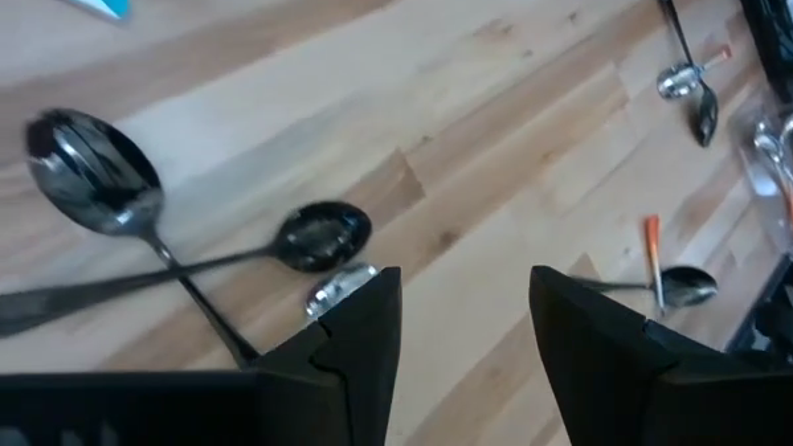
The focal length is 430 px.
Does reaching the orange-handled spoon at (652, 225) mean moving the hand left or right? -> right
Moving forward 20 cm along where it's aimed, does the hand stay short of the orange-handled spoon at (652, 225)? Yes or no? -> Yes.
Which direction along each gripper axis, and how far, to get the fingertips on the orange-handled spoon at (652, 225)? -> 22.3 cm to the right, then 11.0 cm down, then 32.0 cm forward.
